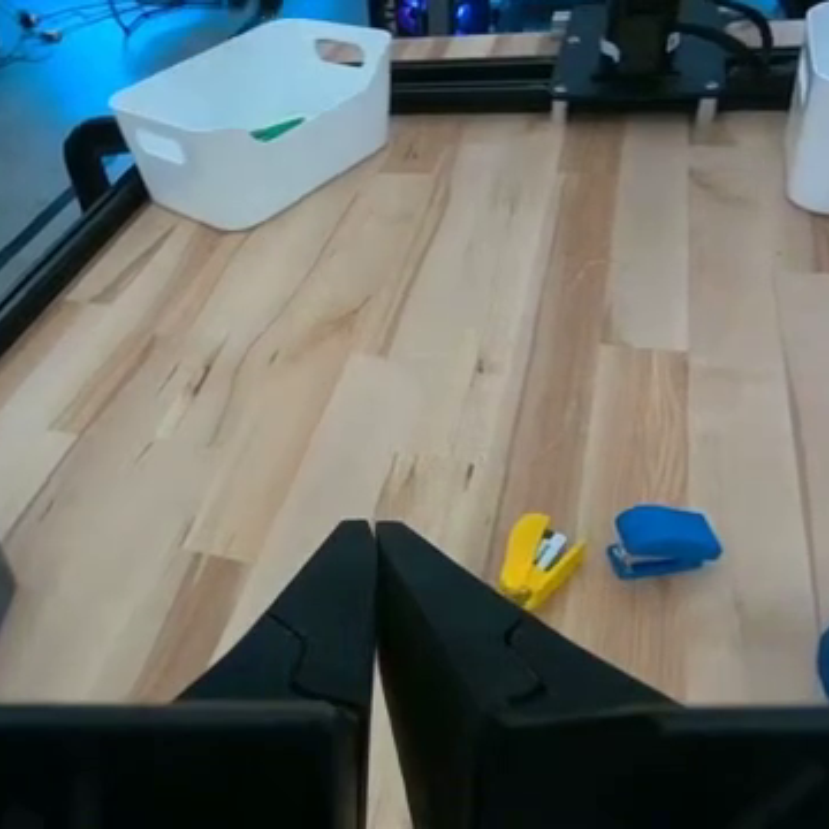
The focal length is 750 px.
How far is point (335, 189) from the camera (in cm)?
57.5
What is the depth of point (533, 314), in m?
0.431
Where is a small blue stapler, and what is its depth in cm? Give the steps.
Position in the image: (666, 544)
Edge pixels: (658, 505), (667, 573)
Apparent size = √((667 − 658)² + (573 − 505)²) = 69 px
True size ≈ 2.7 cm
Distance = focal length × true size ÷ apparent size = 750 × 2.7 ÷ 69 = 29.3 cm
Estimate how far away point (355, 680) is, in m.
0.062
